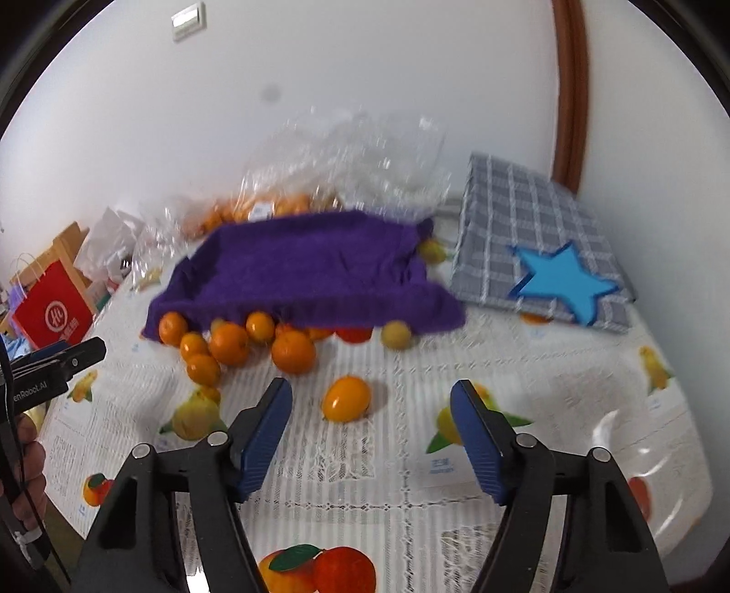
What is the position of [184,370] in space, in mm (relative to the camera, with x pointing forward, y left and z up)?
(258, 206, -65)

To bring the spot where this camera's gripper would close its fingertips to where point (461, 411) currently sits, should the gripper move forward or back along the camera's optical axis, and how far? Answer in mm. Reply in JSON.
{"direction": "back", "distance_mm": 28}

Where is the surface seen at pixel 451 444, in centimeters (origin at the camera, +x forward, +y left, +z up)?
(19.0, -6.1, -10.0)

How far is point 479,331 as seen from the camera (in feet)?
0.879

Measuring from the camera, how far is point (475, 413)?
3.46 inches

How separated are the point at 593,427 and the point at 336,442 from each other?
0.223 metres

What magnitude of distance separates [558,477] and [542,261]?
0.324 m

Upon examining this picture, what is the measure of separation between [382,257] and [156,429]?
1.119 feet

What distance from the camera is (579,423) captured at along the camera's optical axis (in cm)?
18.0

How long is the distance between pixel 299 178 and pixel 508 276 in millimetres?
414

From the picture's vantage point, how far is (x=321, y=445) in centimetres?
19.8

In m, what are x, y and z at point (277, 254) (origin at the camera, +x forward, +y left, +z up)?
(0.402, 0.140, 0.086)

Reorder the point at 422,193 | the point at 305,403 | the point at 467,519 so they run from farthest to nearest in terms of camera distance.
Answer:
the point at 422,193
the point at 305,403
the point at 467,519

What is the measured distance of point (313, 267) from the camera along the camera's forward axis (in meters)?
0.364

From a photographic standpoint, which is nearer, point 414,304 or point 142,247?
point 414,304

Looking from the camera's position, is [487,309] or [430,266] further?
[430,266]

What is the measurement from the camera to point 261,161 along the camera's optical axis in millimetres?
475

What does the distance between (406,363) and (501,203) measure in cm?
29.6

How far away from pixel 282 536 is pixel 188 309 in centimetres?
26.5

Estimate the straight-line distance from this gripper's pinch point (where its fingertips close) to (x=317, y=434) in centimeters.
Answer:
10.7

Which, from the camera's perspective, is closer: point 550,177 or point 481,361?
point 481,361

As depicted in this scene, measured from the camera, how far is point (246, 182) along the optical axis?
49.3cm

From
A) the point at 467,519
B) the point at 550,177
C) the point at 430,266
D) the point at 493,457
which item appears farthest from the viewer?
the point at 550,177

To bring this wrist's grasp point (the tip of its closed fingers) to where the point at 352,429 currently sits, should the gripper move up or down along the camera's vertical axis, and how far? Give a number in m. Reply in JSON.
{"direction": "down", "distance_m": 0.057}

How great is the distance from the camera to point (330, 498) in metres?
0.167

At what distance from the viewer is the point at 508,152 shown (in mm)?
492

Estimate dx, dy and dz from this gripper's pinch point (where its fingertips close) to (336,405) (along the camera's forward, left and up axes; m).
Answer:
(0.073, 0.027, -0.034)
